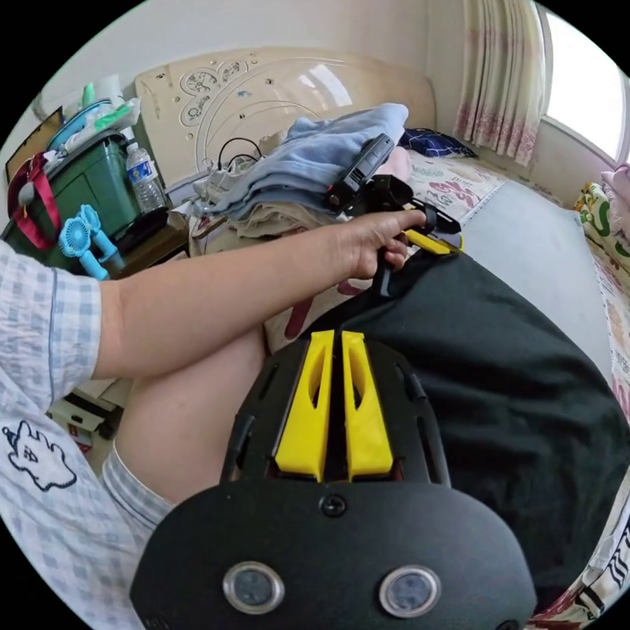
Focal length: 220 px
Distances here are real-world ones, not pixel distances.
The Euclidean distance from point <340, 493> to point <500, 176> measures 196.6 cm.
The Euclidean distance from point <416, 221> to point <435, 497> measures 33.3 cm.
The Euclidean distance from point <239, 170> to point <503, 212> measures 99.5 cm.
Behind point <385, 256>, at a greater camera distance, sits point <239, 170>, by 39.1 cm.
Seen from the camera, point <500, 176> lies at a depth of 104.4 cm.
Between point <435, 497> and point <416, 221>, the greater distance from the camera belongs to point <416, 221>.
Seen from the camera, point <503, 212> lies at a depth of 59.0 cm.
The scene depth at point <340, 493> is 4.2 cm.
